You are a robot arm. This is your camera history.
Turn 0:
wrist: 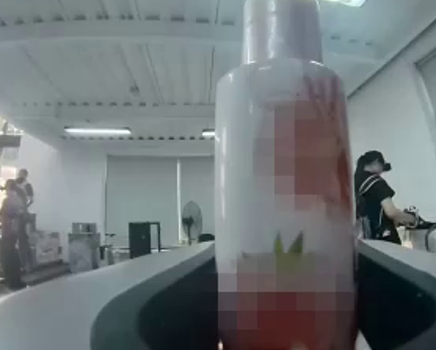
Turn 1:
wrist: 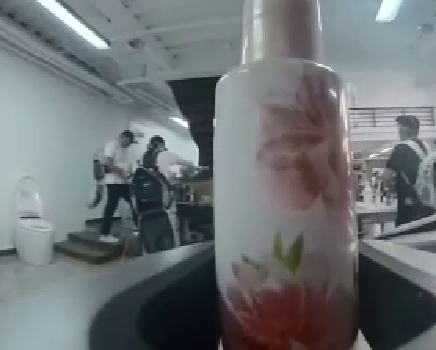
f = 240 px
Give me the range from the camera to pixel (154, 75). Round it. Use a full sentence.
The estimated depth of pixel (154, 75) from the camera is 3.6 metres.

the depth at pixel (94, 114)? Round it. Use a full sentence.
The camera is separated from pixel (94, 114) by 4.2 metres.

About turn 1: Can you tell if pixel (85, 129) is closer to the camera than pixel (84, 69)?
no

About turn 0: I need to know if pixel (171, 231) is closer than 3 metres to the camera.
no

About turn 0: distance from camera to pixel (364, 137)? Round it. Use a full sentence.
The camera sees pixel (364, 137) at a depth of 2.9 metres.

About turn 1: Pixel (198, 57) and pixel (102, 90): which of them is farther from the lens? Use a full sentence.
In terms of distance to the camera, between pixel (198, 57) and pixel (102, 90) the larger belongs to pixel (102, 90).

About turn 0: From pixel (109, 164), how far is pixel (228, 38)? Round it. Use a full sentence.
The segment joining pixel (109, 164) and pixel (228, 38) has a length of 4.4 metres.

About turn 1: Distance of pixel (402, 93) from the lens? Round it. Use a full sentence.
Pixel (402, 93) has a depth from the camera of 4.1 metres.

